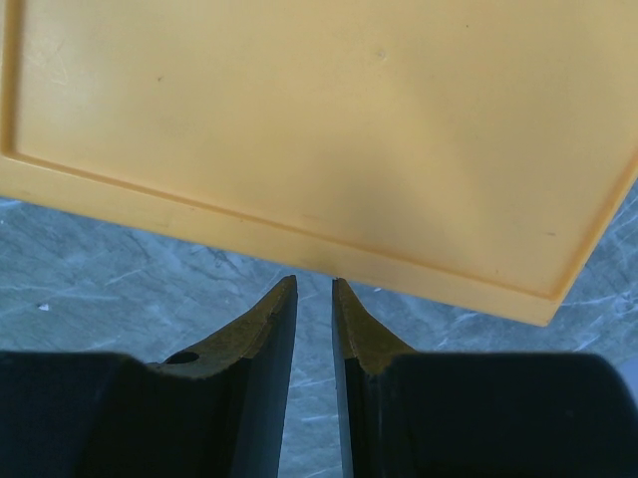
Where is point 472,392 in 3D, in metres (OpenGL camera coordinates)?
(0.012, -0.013, -0.032)

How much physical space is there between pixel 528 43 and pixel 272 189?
0.101 meters

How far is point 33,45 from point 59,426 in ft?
0.413

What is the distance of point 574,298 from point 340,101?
1.140ft

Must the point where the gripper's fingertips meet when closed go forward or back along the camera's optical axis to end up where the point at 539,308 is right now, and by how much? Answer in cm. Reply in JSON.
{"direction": "forward", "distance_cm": 2.4}

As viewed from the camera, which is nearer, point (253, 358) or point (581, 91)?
point (253, 358)

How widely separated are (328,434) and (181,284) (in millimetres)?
215

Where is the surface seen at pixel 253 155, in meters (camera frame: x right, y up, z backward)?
(-0.025, 0.028, -0.134)

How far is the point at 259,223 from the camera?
14.1cm

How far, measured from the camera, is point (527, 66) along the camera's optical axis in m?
0.135

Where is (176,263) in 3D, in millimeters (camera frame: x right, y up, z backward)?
(-115, -20, -299)

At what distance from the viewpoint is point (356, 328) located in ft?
0.307

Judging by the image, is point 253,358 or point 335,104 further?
point 335,104

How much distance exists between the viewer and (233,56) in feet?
0.399

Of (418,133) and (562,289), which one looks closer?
(418,133)

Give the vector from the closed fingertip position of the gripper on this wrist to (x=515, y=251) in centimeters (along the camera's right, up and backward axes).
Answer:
(8.5, 1.2, -1.5)

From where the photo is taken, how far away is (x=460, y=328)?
0.362 m

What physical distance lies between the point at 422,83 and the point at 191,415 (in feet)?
0.403

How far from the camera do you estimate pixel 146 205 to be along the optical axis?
133 millimetres

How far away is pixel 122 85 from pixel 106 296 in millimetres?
229

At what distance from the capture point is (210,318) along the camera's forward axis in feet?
1.052

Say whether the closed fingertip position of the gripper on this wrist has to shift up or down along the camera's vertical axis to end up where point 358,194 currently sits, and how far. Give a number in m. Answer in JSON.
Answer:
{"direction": "up", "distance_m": 0.034}

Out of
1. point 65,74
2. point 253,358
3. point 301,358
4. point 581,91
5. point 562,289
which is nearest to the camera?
point 253,358

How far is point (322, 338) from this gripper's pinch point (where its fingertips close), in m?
0.207

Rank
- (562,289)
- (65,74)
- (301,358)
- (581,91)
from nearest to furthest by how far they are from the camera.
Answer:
(65,74)
(581,91)
(562,289)
(301,358)

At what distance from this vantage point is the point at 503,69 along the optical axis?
0.441 feet

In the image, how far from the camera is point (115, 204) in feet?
0.430
